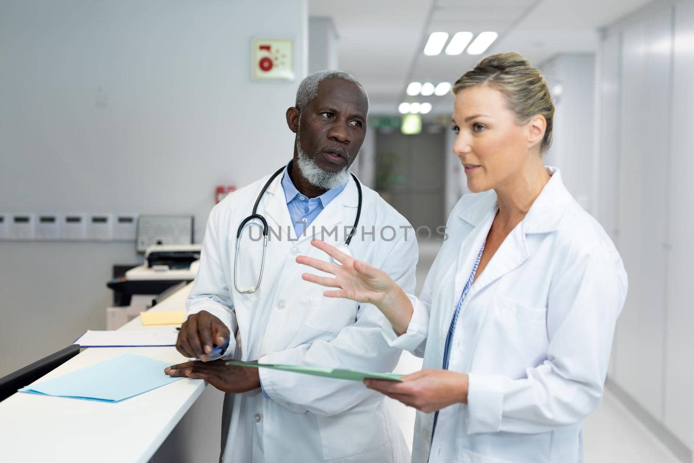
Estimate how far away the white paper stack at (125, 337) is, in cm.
171.8
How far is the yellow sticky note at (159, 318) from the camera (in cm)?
200.4
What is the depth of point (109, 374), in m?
1.32
